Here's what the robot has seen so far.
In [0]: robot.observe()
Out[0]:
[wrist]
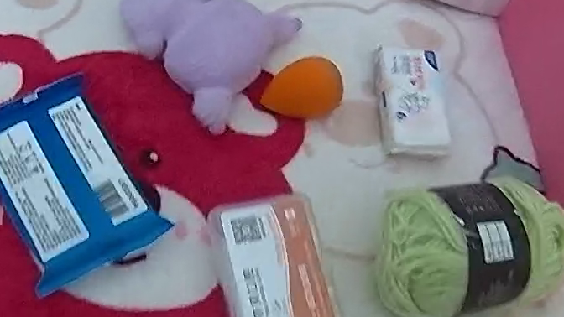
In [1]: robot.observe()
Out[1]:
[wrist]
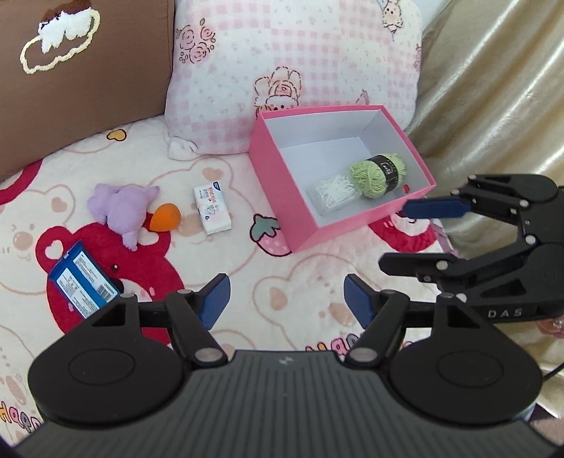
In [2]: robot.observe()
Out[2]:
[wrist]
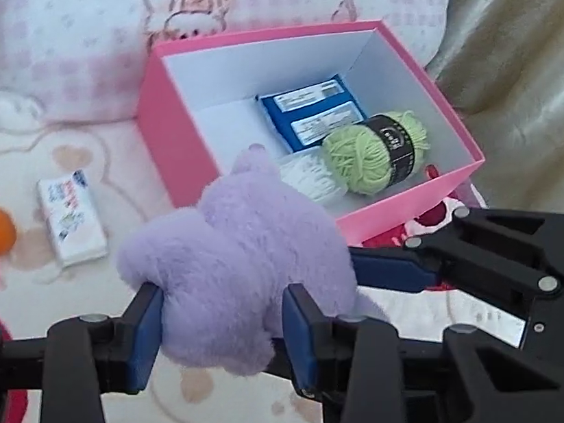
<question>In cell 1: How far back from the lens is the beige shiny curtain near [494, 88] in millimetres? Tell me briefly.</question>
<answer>I'd estimate 538 mm.</answer>
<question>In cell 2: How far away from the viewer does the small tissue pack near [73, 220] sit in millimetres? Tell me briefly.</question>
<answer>Maybe 427 mm.</answer>
